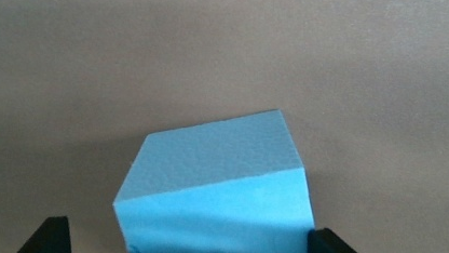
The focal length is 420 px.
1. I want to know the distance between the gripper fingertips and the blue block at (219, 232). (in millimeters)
about 35 millimeters
